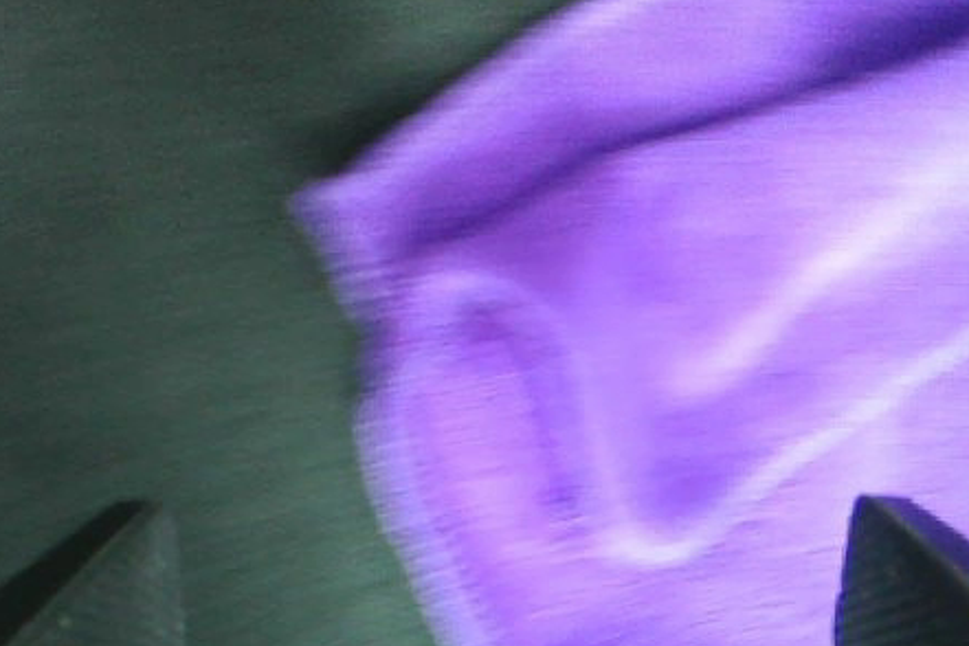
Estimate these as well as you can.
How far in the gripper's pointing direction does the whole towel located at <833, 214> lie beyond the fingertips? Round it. Roughly 10 cm.
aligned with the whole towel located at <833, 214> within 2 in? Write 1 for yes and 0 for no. 0
